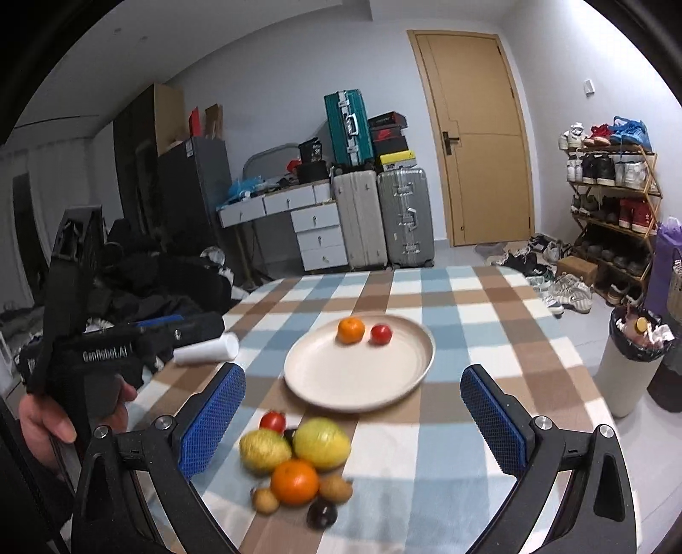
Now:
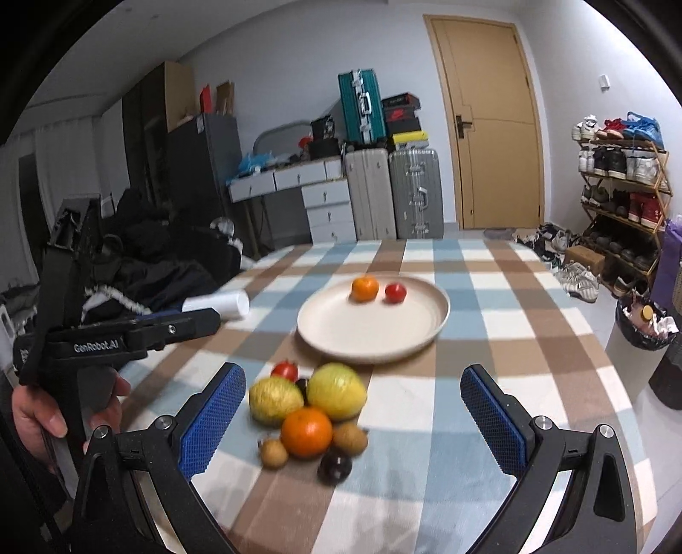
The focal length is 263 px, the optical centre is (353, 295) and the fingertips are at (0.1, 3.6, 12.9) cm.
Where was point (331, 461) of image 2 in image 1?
[317, 510]
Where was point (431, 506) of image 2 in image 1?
[413, 549]
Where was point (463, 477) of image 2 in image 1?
[443, 522]
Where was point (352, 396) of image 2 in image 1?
[335, 450]
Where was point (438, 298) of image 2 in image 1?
[423, 339]
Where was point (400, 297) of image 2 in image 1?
[385, 339]
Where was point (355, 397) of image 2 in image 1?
[339, 451]
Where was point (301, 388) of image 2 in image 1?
[288, 440]
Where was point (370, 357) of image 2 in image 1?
[355, 406]
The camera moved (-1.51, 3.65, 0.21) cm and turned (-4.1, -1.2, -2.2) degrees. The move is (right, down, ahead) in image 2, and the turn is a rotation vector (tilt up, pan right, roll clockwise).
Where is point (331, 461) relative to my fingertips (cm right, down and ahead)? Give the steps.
Same point in image 1: (317, 510)
Lens distortion: too large to triangulate
Depth by eye: about 16.7 cm
Right of the camera: about -1.6 cm
Down from the camera: about 12.4 cm
From the fingertips = (right, down, depth) - fingertips = (-1.6, 12.4, 16.7) - (0.1, 3.6, 12.9) = (-1.7, 8.8, 3.8) cm
If I closed now, would that point be between the fingertips? no
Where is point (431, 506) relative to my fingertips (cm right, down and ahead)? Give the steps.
Same point in image 1: (413, 549)
Lens distortion: too large to triangulate
Depth by eye: about 13.8 cm
Right of the camera: about 5.7 cm
Down from the camera: about 15.4 cm
From the fingertips = (right, down, depth) - fingertips = (5.7, 15.4, 13.8) - (0.1, 3.6, 12.9) = (5.6, 11.8, 0.9) cm
If I closed now, would that point be between the fingertips? no
